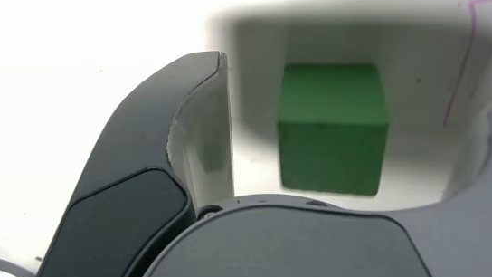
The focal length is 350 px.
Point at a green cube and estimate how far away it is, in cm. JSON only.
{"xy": [333, 119], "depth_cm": 12.6}
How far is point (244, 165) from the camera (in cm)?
20.8
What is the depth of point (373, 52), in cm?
14.8
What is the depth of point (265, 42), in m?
0.157
